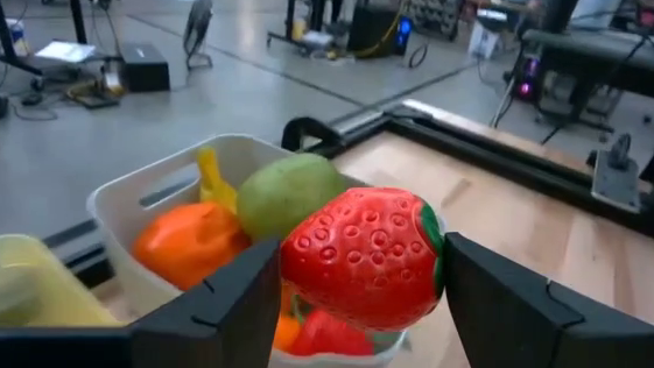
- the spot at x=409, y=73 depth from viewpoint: 3.94 m
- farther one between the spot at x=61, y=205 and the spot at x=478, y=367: the spot at x=61, y=205
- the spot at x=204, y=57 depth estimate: 3.61 m
